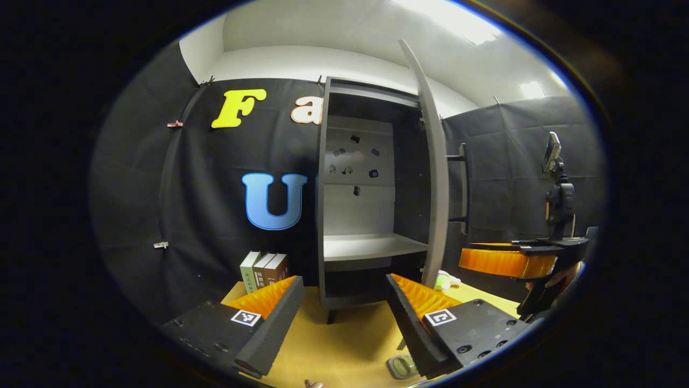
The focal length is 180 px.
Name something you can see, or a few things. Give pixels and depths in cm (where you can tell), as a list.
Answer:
- phone stand (556, 188)
- grey cabinet (372, 178): 78.5 cm
- wooden table (344, 345)

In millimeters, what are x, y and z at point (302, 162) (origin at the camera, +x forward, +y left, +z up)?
(875, 214, 199)

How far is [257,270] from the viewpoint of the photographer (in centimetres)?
45.1

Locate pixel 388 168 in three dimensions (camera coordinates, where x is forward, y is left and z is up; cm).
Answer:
(80.5, -22.1, 14.7)

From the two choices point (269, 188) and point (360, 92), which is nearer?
point (360, 92)

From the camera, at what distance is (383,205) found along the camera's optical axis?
2.606 feet

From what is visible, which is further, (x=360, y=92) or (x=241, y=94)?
(x=241, y=94)

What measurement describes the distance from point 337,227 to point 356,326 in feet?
1.568

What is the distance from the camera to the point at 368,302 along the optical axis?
445 mm

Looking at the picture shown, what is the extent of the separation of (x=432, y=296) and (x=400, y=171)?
2.348 feet

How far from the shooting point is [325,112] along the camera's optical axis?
45.7 centimetres

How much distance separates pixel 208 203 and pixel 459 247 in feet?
5.384

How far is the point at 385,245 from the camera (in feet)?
1.826

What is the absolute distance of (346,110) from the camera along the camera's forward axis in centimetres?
66.1

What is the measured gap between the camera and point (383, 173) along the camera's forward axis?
0.798 metres

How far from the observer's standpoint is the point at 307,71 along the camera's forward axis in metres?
0.909

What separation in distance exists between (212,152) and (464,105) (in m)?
2.567

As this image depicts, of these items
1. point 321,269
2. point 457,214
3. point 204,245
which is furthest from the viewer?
point 457,214
